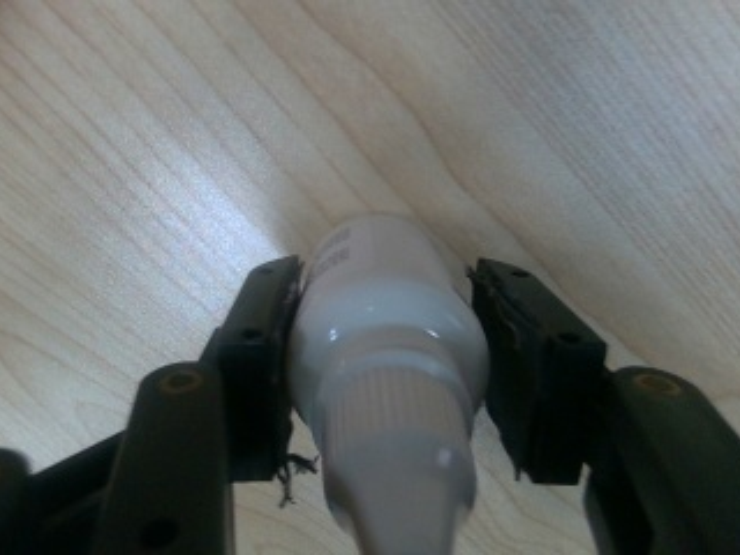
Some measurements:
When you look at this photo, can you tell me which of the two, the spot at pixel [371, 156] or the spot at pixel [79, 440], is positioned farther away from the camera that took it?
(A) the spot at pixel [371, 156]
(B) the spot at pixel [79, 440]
(B) the spot at pixel [79, 440]
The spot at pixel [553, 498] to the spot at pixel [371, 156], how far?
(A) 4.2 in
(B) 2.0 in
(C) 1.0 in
(A) 4.2 in
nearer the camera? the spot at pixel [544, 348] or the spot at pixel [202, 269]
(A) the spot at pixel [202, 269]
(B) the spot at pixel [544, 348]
(B) the spot at pixel [544, 348]
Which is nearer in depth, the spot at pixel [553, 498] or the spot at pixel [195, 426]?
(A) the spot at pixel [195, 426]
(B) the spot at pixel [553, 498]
(A) the spot at pixel [195, 426]
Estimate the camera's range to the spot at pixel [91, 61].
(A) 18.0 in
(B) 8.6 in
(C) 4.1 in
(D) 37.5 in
(C) 4.1 in
